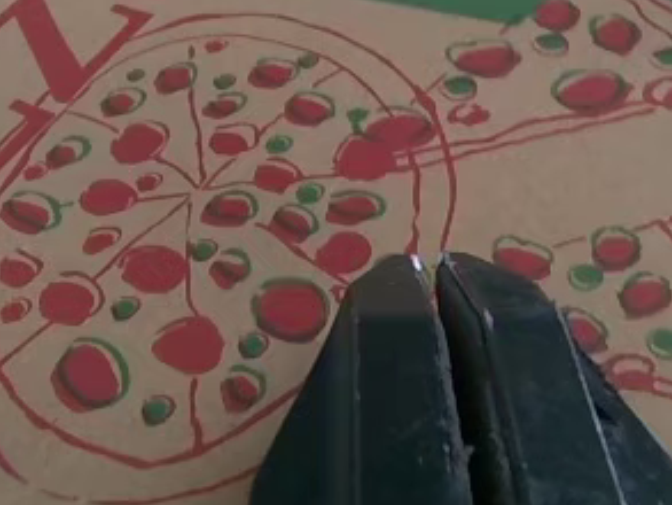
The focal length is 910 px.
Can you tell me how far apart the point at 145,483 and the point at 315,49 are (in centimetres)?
8.3

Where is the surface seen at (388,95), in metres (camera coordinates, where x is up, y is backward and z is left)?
(0.025, -0.145, -0.009)

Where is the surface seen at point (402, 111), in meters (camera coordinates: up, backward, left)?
(0.022, -0.142, -0.011)

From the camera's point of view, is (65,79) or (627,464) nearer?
(627,464)

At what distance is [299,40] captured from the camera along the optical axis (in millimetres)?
159

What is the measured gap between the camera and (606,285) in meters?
0.114

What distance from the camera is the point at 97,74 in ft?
0.525

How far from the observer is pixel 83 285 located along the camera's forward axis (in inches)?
4.93

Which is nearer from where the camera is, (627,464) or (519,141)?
(627,464)

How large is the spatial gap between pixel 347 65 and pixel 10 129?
0.057 m

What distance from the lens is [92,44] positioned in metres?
0.167

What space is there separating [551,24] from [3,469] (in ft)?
0.356

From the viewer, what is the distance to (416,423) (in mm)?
67

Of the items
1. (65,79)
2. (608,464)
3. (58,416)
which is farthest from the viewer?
(65,79)

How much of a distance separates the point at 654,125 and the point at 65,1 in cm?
11.5

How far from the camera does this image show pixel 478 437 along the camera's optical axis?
0.225 ft

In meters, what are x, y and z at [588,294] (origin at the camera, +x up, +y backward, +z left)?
(-0.005, -0.113, -0.032)

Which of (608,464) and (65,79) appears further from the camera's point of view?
(65,79)

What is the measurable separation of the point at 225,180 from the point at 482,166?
3.8cm

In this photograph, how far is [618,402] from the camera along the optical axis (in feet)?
0.233

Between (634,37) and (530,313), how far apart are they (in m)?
0.086

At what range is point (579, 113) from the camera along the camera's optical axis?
0.136m

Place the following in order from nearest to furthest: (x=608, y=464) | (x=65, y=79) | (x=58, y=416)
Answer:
(x=608, y=464)
(x=58, y=416)
(x=65, y=79)
